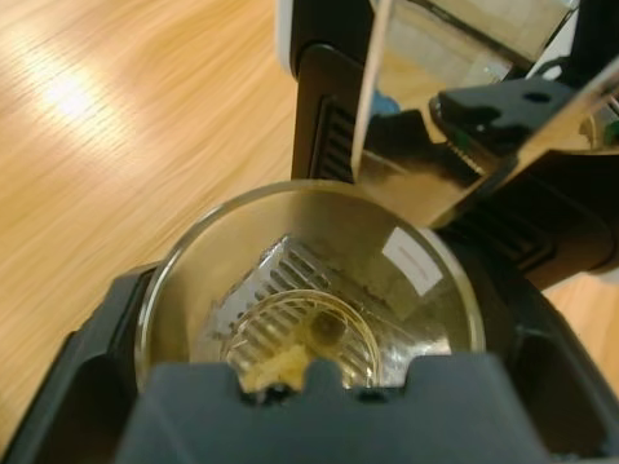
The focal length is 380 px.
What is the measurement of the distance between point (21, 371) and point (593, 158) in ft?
0.69

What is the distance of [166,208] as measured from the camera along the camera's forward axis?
207mm

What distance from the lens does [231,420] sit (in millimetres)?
47

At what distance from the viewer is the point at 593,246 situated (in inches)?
3.29

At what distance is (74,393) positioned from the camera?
0.07 m

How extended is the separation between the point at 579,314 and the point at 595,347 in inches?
0.74

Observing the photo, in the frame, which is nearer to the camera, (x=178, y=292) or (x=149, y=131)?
(x=178, y=292)

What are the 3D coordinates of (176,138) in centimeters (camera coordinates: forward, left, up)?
(23.0, 7.6, 5.3)

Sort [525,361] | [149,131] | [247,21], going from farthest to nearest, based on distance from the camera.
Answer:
1. [247,21]
2. [149,131]
3. [525,361]

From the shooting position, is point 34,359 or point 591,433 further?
point 34,359

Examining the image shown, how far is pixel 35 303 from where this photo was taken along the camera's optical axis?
175 millimetres

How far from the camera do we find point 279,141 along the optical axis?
0.783 ft

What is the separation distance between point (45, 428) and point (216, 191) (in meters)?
0.17

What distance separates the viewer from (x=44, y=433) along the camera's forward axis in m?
0.06

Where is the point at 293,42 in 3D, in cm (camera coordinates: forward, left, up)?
(9.6, 0.4, 4.4)

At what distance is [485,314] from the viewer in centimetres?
8.5

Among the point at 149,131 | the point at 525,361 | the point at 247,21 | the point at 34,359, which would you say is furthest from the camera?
the point at 247,21

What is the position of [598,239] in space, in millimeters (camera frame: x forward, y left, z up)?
(82, -62, -2)

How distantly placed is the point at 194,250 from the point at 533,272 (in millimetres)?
88

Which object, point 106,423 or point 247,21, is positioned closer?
point 106,423

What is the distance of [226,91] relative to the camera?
9.92 inches

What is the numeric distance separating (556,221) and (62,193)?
21.8cm

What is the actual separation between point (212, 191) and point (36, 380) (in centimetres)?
12.2
